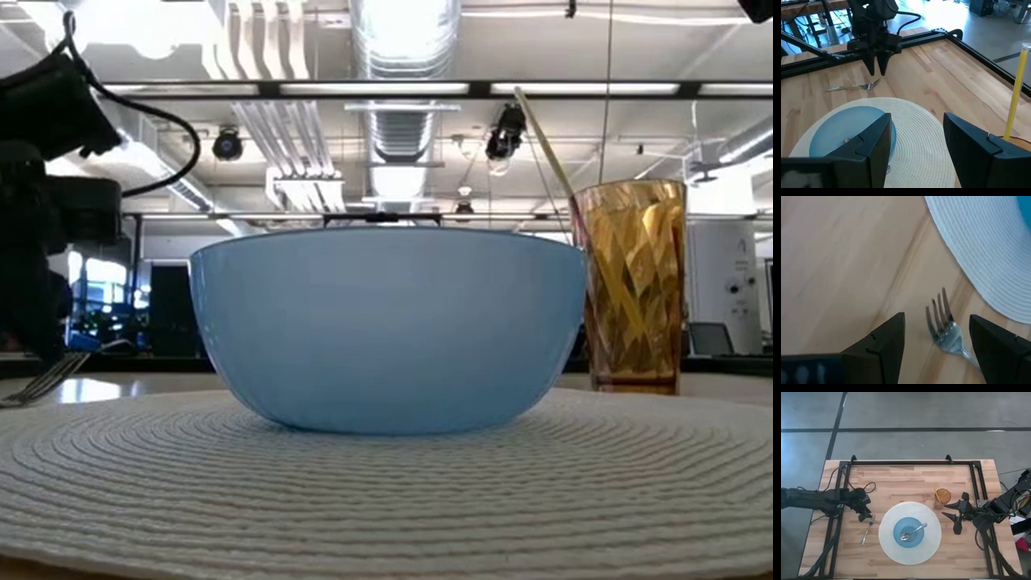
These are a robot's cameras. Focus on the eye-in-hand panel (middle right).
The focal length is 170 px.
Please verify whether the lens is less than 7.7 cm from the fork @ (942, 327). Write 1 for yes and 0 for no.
0

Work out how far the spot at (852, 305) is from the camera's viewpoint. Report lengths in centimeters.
About 12.3 cm

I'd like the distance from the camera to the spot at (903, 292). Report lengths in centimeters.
About 13.9 cm

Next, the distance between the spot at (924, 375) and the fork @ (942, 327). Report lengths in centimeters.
About 4.3 cm

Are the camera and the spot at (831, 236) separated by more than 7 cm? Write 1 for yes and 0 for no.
1

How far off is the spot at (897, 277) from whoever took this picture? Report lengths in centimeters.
About 13.8 cm

